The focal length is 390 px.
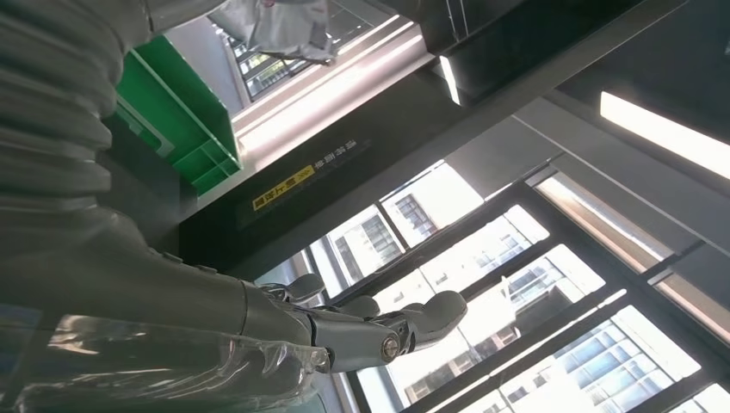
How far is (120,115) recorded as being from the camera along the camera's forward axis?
0.52 metres

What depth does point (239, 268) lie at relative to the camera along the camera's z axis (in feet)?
1.38

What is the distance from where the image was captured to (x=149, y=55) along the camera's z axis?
635mm
